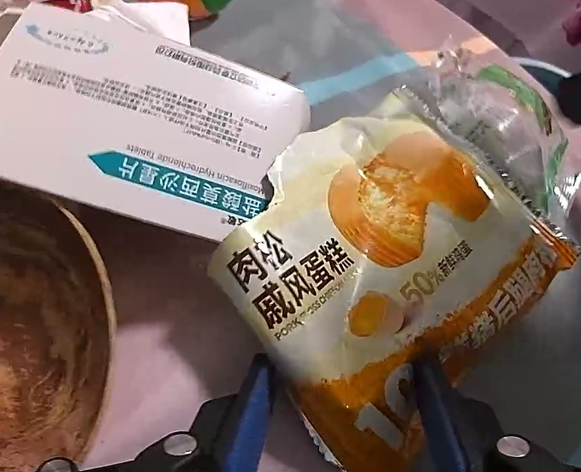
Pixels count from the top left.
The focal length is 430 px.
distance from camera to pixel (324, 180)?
around 0.133m
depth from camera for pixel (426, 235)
around 0.128m
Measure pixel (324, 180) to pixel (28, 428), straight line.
around 0.131m
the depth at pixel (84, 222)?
around 0.155m
